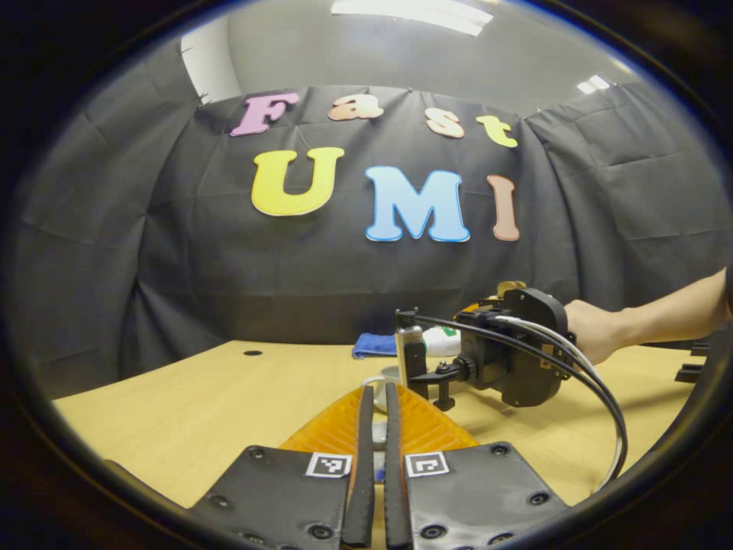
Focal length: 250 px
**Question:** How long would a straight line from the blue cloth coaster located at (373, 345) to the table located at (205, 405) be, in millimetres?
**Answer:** 497

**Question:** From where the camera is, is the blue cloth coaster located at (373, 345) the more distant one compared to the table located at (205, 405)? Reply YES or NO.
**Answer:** YES

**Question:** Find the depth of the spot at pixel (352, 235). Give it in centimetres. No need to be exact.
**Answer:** 81

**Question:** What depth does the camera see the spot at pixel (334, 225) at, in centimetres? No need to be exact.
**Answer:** 81

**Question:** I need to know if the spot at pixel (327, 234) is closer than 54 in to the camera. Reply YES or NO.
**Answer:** YES

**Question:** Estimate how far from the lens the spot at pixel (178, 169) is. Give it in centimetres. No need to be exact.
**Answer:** 76

